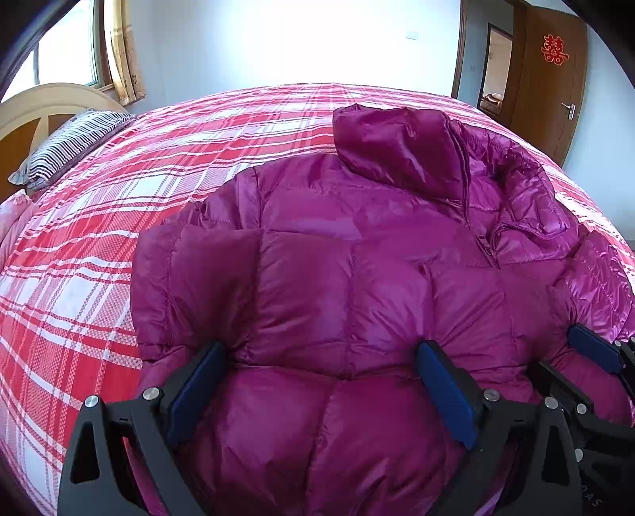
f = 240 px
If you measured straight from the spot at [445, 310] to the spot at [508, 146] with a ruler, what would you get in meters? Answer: 0.211 m
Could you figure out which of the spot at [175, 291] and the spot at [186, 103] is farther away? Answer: the spot at [186, 103]
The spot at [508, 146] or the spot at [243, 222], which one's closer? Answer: the spot at [243, 222]
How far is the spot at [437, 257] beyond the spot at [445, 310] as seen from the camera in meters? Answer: 0.025 m
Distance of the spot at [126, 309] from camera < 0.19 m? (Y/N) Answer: Y
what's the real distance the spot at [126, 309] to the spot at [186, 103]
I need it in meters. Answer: 1.071 m
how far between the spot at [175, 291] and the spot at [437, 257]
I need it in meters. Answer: 0.135 m
